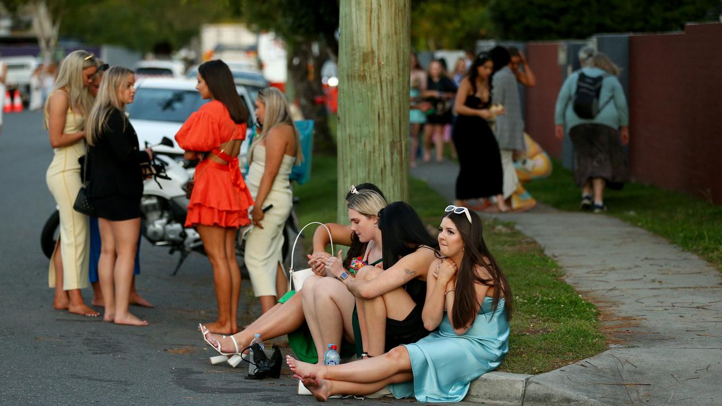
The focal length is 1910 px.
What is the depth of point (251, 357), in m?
11.833
